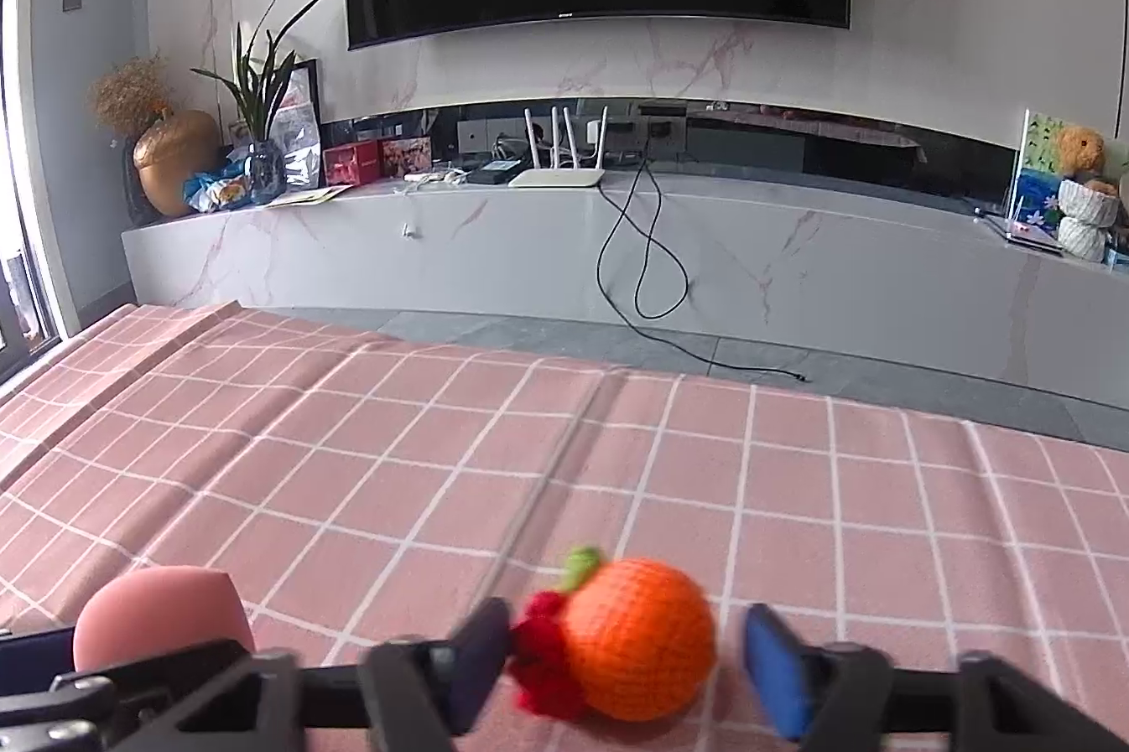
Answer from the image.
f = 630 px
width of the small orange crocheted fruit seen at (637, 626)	0.036m.
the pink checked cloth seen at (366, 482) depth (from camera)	0.249m.
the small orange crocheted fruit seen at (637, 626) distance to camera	0.144m.
